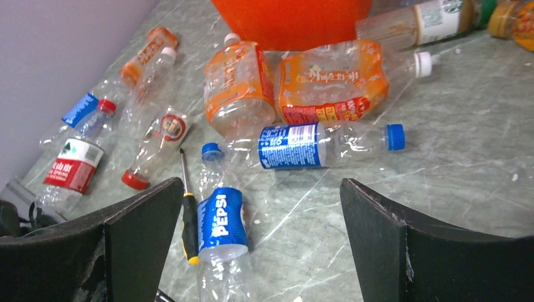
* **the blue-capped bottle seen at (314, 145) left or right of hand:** Right
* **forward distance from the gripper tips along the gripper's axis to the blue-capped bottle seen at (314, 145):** 0.130 metres
